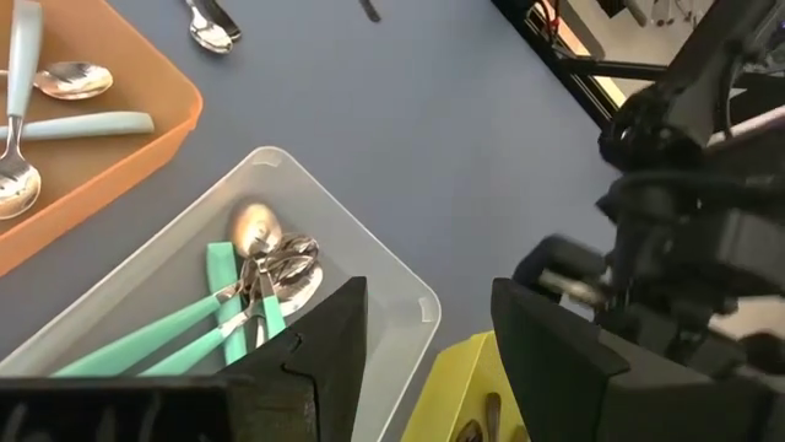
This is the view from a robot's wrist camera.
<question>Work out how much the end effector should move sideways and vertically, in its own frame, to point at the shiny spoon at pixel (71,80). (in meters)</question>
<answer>Left: 0.234 meters, up: 0.057 meters</answer>
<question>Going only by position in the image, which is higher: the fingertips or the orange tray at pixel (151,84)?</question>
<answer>The orange tray at pixel (151,84)</answer>
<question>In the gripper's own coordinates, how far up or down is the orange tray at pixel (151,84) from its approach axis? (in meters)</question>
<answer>Up: 0.054 meters</answer>
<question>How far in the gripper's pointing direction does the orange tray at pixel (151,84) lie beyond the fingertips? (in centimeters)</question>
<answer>About 19.8 centimeters</answer>
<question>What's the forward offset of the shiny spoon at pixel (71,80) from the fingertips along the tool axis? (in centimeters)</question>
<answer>About 19.0 centimeters</answer>
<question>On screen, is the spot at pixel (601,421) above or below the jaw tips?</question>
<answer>Below</answer>
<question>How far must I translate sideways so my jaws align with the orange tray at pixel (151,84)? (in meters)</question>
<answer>Left: 0.183 meters</answer>
